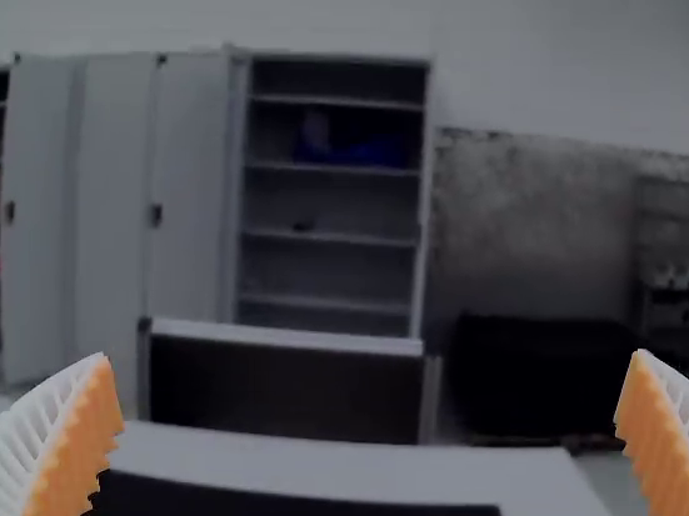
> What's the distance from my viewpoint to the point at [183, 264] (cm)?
~365.0cm
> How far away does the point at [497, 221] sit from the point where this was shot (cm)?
~402.9cm
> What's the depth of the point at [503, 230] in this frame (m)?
~4.031m
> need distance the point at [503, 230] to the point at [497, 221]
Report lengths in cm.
~6.4cm
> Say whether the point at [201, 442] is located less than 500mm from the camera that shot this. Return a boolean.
false
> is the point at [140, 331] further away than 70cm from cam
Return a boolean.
true
